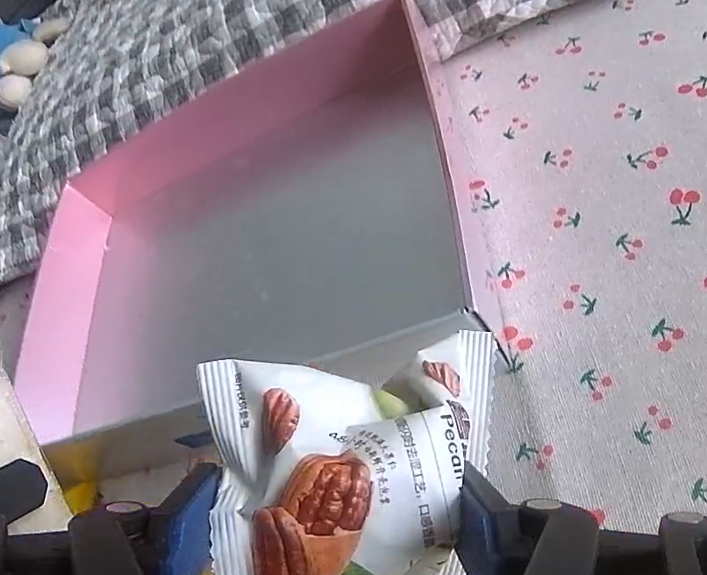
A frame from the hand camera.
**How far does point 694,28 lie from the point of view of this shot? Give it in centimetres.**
26.8

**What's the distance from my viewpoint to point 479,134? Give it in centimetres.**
30.4

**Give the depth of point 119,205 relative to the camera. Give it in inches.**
16.6

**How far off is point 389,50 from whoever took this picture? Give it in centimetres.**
33.4

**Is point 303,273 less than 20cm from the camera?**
nope

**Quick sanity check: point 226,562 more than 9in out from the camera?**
nope

